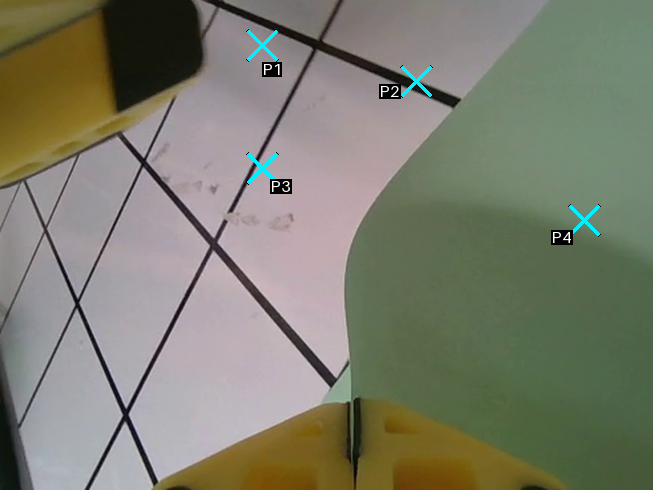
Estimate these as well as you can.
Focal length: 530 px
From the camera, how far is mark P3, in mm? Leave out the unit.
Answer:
233
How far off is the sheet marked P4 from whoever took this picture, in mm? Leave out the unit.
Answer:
129
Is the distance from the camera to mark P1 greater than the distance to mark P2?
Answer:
Yes
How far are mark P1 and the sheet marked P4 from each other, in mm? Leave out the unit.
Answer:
182
